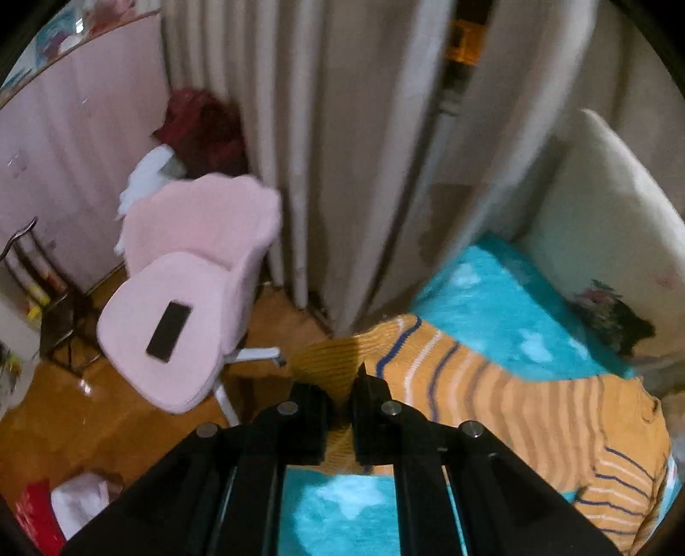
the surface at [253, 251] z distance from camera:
488 mm
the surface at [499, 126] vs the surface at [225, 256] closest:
the surface at [499, 126]
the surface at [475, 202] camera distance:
278 mm
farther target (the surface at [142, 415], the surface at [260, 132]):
the surface at [142, 415]
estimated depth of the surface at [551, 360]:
244 mm
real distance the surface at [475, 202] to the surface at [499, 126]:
105 mm
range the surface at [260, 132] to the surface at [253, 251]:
353 mm
